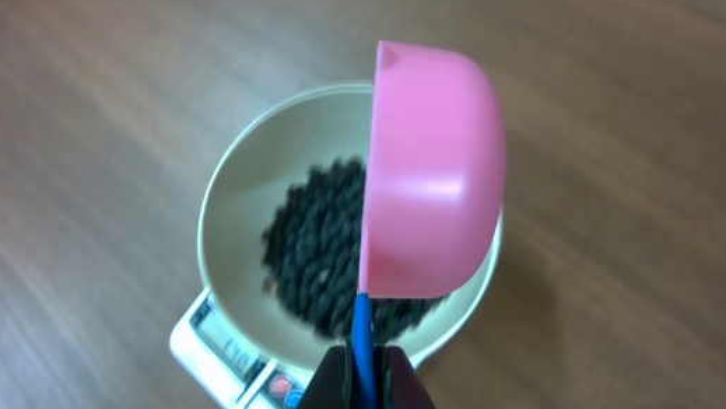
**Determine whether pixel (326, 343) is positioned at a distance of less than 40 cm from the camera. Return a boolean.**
True

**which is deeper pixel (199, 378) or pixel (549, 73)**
Pixel (549, 73).

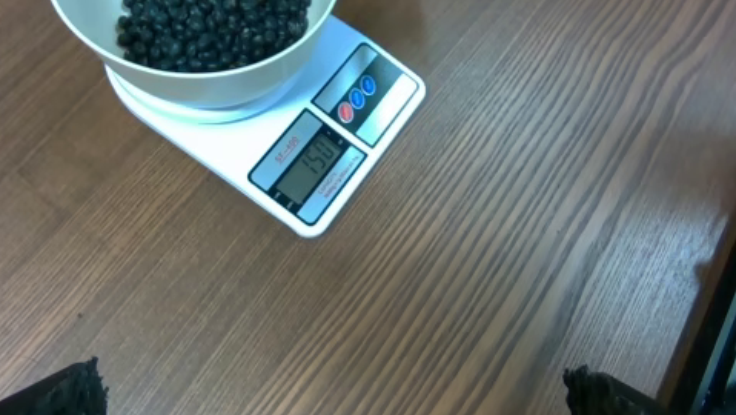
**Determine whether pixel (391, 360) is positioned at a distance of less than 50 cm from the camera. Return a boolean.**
True

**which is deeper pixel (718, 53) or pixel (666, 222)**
Pixel (718, 53).

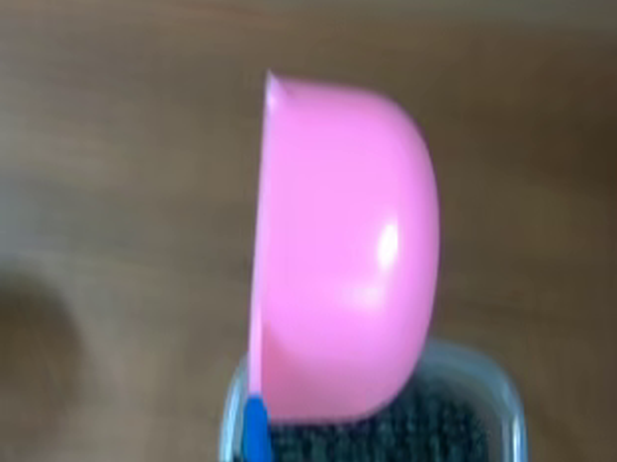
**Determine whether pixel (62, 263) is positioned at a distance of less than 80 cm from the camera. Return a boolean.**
True

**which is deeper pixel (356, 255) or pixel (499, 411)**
Pixel (499, 411).

